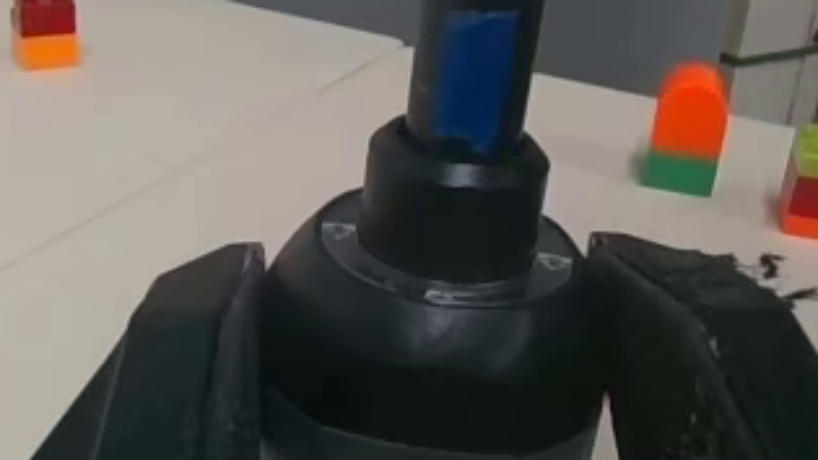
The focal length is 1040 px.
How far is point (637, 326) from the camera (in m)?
0.087
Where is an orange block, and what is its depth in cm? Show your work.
Location: (692, 113)
Endpoints: (683, 157), (701, 65)
Apparent span = sqrt((701 - 683)**2 + (157 - 65)**2) = 94 px
Real span ~ 4.4 cm
Depth = focal length * real span / apparent span = 1040 * 4.4 / 94 = 48.7 cm
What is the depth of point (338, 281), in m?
0.091
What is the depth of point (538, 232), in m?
0.099
